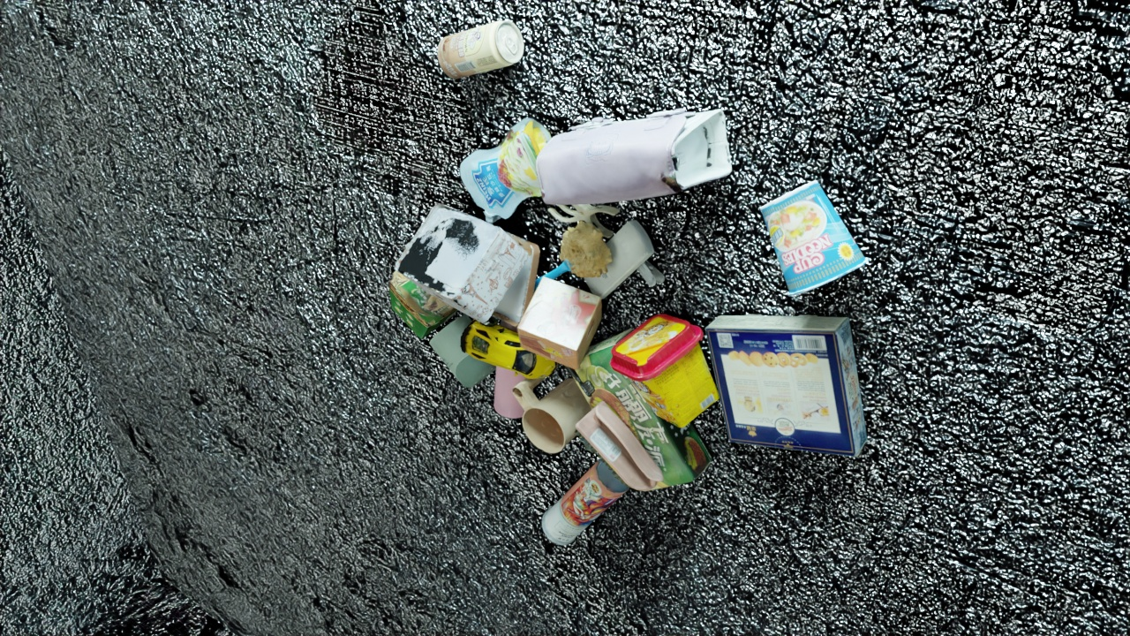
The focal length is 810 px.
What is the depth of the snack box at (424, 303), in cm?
138.4
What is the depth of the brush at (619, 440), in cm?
119.3
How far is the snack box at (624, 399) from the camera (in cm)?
123.0
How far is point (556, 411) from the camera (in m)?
1.263
